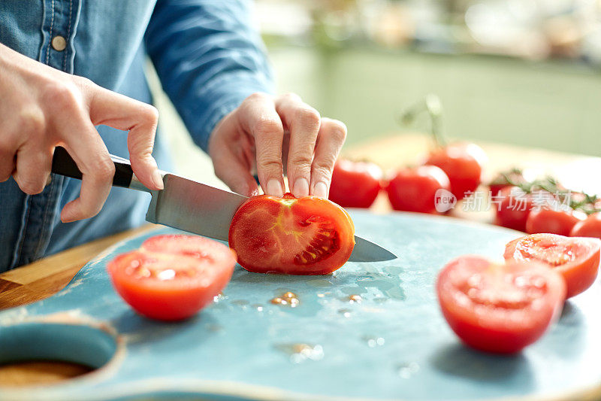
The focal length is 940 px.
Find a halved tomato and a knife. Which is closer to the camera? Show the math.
Halved tomato: pixel (173, 274), depth ≈ 50.4 cm
Knife: pixel (196, 204), depth ≈ 60.3 cm
Depths: 50.4 < 60.3
Closer: halved tomato
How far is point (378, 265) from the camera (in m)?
0.610
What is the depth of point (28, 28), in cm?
60.1
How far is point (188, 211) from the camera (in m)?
0.606
